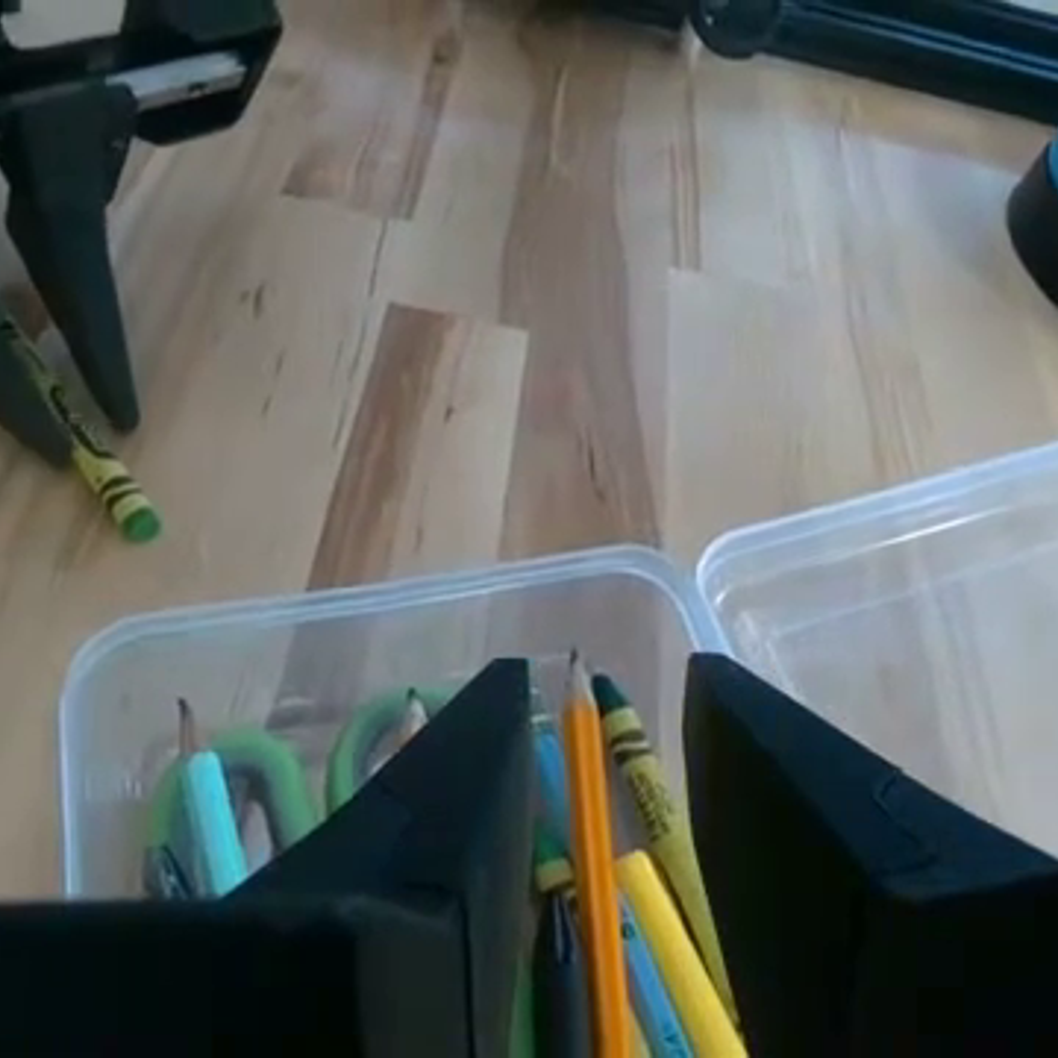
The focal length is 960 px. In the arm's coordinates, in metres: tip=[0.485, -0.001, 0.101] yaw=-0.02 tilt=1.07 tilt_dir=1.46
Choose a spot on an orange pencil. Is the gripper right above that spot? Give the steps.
Orange pencil: at (580, 794)
Where the gripper would land: (479, 954)
Gap right in the image ≈ 0.016 m
Gap up in the image ≈ 0.023 m
Image right, in the arm's axes = (cos(yaw), sin(yaw)) = (cos(-0.02), sin(-0.02)) = (1.000, -0.020)
Image up, in the arm's axes = (-sin(yaw), cos(yaw)) = (0.020, 1.000)
Move = gap right * image right + gap up * image up = 0.016 * (1.000, -0.020) + 0.023 * (0.020, 1.000) = (0.016, 0.023) m
New position = tip + move = (0.485, -0.001) + (0.016, 0.023) = (0.501, 0.022) m
Length of the move = sqrt(0.016^2 + 0.023^2) = 0.028 m
Lined up (within 0.02 m)? 0.028 >= 0.02, so no
